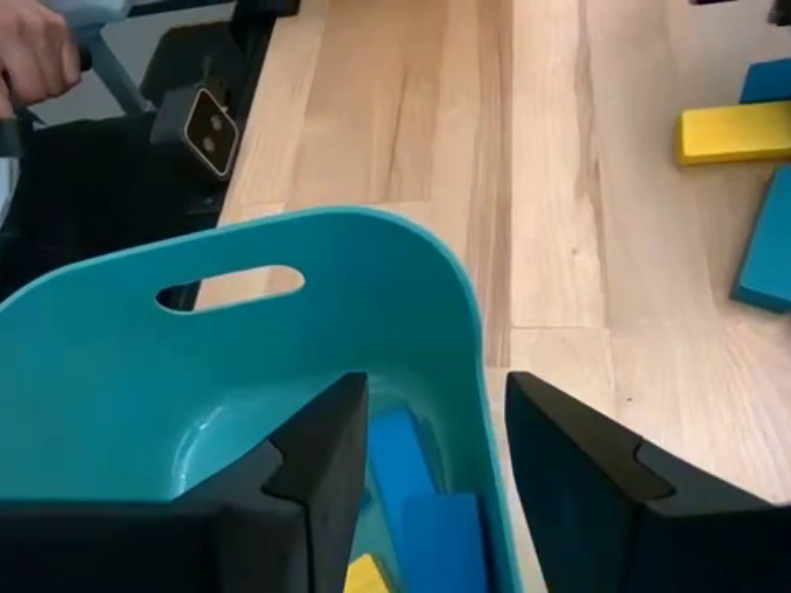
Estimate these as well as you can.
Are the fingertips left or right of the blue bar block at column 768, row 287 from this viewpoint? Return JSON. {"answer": "left"}
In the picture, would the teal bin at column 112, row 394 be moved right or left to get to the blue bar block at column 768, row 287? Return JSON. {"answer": "right"}
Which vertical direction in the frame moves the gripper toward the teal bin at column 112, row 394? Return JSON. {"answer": "down"}
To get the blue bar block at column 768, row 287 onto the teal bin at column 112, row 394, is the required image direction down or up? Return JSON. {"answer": "down"}
